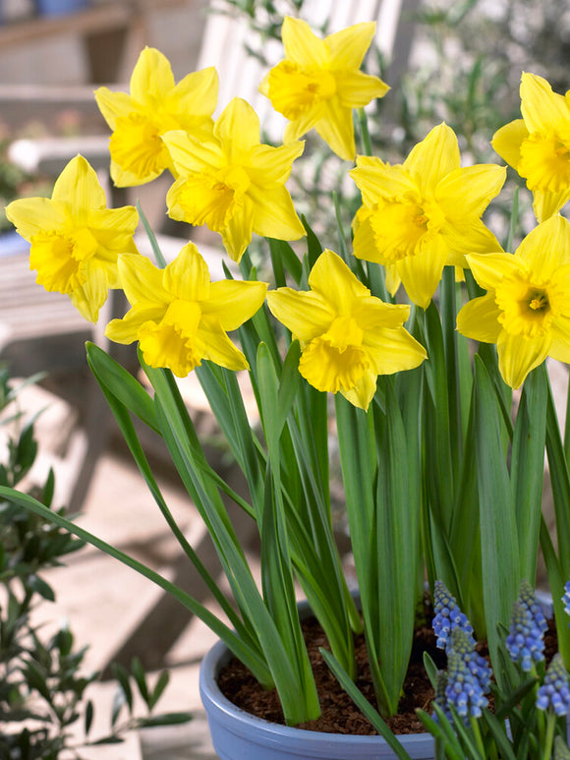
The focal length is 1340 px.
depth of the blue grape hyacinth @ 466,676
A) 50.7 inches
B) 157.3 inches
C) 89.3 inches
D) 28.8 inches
D)
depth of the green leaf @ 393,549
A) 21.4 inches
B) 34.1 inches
B)
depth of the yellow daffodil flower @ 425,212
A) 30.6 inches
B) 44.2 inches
A)
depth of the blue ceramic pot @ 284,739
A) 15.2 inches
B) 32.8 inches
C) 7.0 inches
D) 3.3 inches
B)
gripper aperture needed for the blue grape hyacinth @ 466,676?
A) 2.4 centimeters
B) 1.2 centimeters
A)
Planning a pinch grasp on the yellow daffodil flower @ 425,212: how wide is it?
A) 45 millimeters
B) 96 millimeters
B)
